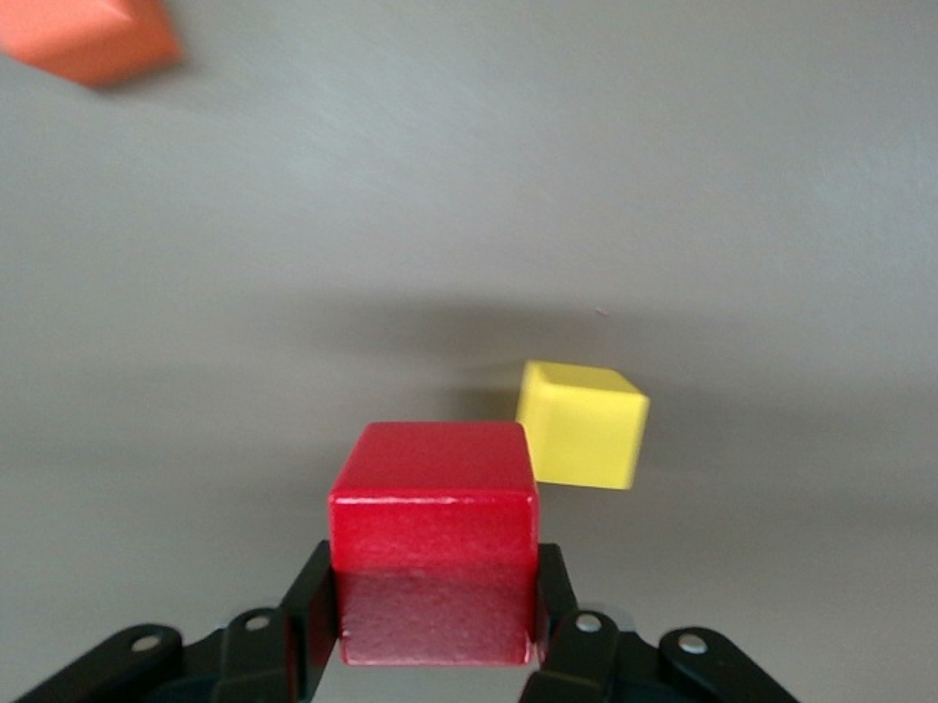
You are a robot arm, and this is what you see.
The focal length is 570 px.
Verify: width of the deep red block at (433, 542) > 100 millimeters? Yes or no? No
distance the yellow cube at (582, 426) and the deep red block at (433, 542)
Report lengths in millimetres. 147
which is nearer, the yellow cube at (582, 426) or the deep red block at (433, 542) deep red block
